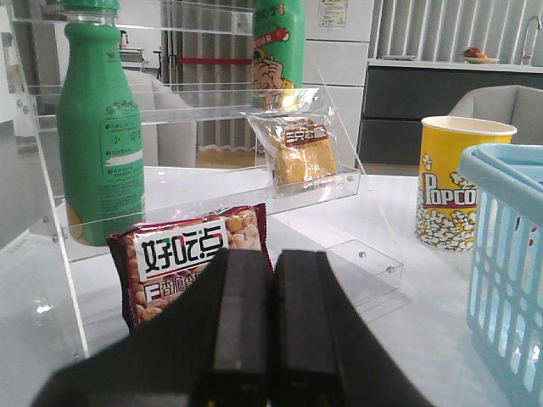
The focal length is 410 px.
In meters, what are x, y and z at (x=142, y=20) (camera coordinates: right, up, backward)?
(-0.148, 0.186, -0.475)

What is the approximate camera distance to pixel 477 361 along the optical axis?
390 mm

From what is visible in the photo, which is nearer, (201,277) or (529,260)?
(201,277)

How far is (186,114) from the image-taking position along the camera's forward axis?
0.446 metres

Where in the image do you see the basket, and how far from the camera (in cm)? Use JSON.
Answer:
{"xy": [508, 272], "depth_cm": 33.9}

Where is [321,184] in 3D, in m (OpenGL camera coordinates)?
(0.058, 0.000, -0.496)

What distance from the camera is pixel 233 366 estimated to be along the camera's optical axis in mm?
70

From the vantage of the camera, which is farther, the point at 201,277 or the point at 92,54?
the point at 92,54

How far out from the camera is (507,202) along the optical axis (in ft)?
0.987

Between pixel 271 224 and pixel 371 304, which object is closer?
pixel 371 304

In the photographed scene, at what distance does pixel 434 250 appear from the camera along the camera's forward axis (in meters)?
0.602

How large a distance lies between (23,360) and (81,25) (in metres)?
0.290

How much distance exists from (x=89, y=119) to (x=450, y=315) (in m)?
0.410

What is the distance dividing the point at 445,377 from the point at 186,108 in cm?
35.9

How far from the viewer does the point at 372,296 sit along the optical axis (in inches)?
19.13

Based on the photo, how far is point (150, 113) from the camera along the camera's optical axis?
0.423 m

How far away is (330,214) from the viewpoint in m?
0.716

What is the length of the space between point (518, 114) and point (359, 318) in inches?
71.19
